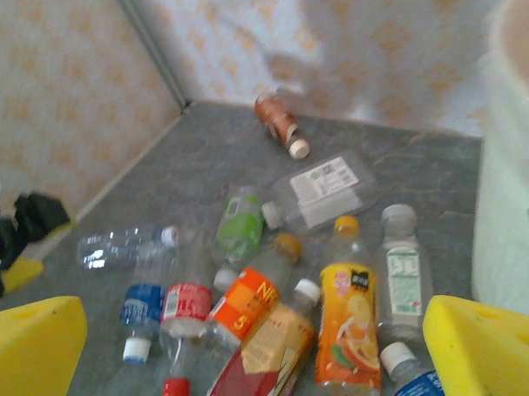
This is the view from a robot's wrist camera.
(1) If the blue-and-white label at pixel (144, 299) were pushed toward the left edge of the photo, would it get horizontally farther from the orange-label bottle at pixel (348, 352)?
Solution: yes
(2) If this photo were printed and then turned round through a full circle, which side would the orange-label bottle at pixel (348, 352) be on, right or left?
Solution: right
